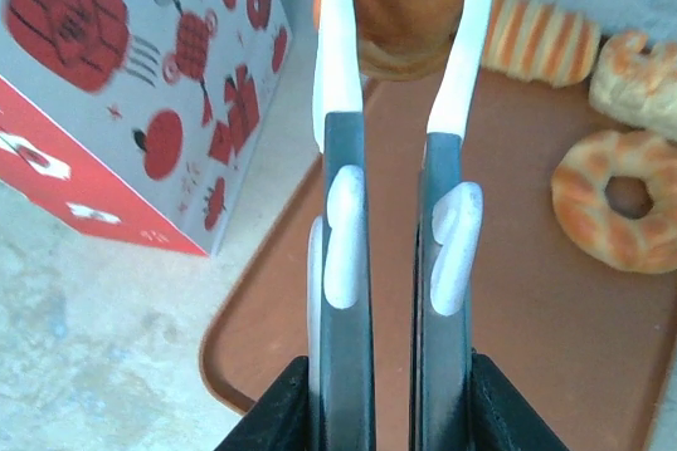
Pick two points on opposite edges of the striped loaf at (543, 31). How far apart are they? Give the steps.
Actual span: about 5.8 cm
Opposite edges: (534, 79), (550, 3)
Apparent span = sqrt((550 - 534)^2 + (79 - 3)^2) = 78 px
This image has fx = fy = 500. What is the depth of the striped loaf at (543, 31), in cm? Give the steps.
Depth = focal length * actual span / apparent span = 500 * 5.8 / 78 = 37.2 cm
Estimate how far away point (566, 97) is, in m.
0.389
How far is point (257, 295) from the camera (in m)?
0.339
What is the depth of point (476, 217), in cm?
7.7
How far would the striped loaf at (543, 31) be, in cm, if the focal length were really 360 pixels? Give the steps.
Depth = focal length * actual span / apparent span = 360 * 5.8 / 78 = 26.8 cm
